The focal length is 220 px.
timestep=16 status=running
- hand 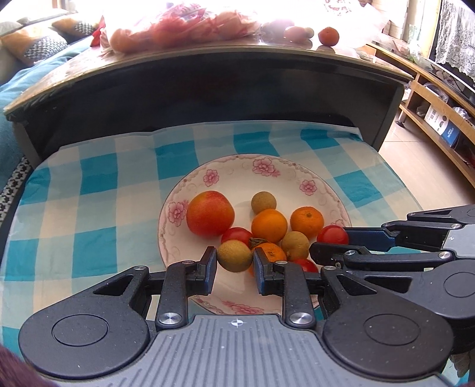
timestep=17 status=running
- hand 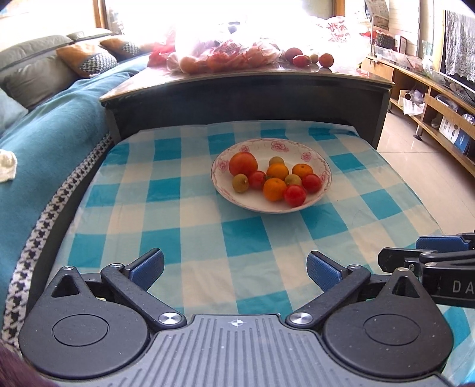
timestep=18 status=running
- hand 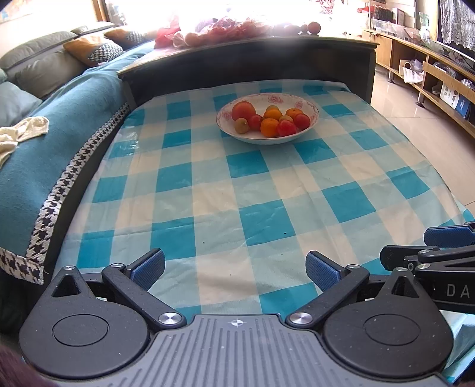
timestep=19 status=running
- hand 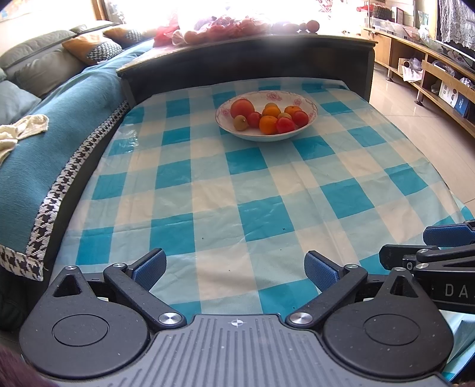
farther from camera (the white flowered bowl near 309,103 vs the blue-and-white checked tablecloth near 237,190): the white flowered bowl
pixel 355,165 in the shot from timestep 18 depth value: 30cm
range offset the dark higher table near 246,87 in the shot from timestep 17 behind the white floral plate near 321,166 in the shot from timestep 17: 5cm
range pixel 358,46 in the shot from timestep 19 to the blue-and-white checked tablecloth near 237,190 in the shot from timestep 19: 49cm
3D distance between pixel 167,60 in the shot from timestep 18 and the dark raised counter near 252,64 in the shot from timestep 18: 19cm
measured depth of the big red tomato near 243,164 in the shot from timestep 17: 33cm
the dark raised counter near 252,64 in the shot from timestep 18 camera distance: 44cm
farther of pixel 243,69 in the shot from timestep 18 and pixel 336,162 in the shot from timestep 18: pixel 243,69 in the shot from timestep 18
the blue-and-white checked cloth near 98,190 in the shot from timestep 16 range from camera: 25cm
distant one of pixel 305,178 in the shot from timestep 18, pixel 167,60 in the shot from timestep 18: pixel 167,60 in the shot from timestep 18
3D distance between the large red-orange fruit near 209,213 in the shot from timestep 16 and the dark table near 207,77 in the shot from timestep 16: 16cm
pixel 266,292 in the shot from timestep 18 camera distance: 20cm
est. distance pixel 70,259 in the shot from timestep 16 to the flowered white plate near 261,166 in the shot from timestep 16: 24cm
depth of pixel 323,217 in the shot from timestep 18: 25cm
